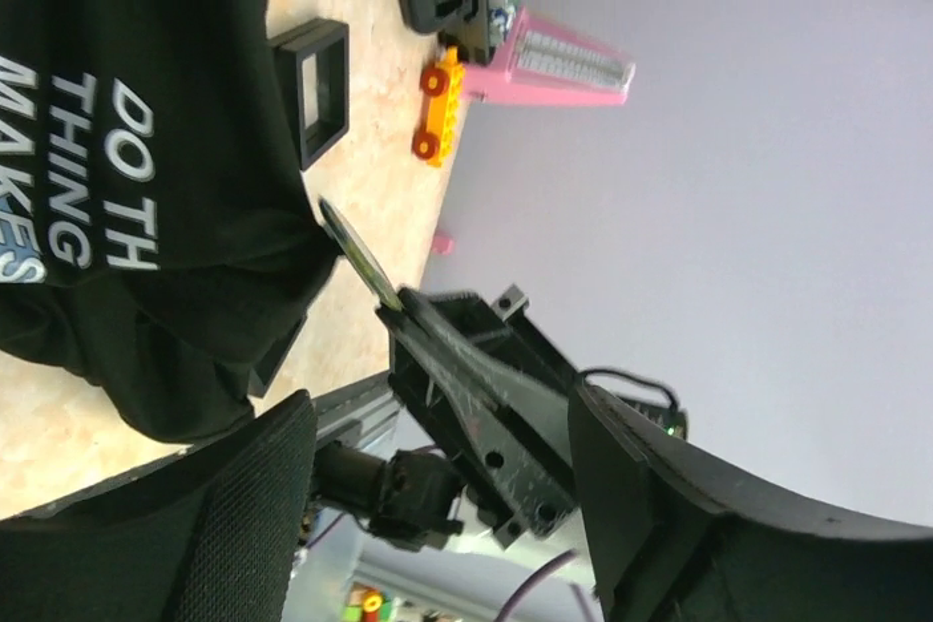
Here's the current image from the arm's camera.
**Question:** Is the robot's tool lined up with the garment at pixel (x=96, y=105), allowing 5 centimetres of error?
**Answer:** No.

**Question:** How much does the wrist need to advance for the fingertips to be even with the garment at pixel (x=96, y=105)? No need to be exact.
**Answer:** Estimated 0.04 metres.

